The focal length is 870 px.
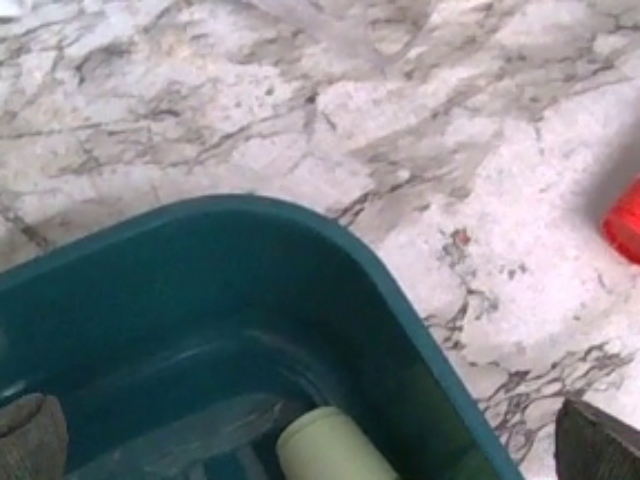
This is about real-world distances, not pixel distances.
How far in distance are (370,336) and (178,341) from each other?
0.070 meters

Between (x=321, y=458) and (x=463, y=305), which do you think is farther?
(x=463, y=305)

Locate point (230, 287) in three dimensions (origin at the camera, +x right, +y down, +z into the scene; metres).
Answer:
(-0.028, 0.015, 0.267)

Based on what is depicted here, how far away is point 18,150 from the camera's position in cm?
33.5

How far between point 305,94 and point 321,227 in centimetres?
12.2

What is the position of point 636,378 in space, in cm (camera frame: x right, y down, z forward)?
(10.4, 4.6, 28.3)

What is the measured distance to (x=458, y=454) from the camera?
0.716 feet

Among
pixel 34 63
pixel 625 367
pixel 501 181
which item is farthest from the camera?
pixel 34 63

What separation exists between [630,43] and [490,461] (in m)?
0.220

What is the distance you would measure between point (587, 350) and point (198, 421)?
13.1 centimetres

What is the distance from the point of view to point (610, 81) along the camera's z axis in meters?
0.348

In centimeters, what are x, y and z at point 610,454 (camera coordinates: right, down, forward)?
(4.0, 3.0, 11.9)

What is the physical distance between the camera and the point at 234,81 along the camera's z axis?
0.351 meters

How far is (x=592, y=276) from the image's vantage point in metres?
0.303

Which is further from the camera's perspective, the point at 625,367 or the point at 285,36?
the point at 285,36

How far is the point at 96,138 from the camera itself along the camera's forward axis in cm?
33.7

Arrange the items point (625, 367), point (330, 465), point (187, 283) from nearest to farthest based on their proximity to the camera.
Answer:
1. point (330, 465)
2. point (187, 283)
3. point (625, 367)

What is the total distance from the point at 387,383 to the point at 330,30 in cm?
16.9

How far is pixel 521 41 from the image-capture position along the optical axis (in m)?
0.359

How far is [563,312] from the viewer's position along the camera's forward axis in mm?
297

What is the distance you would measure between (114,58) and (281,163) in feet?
0.282

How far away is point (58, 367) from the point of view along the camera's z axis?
265 mm

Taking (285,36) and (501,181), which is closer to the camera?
(501,181)
